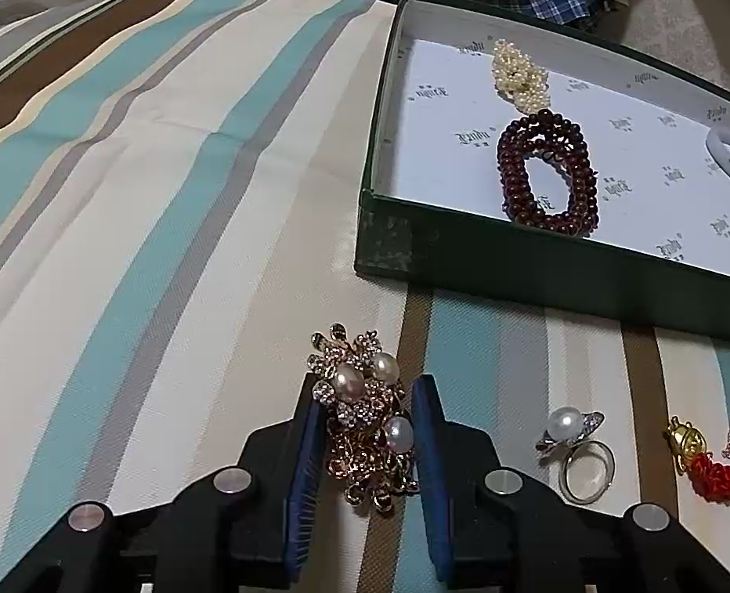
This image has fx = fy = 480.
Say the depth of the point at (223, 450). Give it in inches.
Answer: 4.7 in
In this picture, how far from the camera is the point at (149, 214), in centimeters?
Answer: 16.3 cm
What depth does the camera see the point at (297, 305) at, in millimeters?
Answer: 149 mm
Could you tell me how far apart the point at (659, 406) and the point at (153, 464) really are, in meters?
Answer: 0.160 m
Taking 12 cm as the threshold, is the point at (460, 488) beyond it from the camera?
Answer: no
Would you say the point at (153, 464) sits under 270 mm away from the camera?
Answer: yes
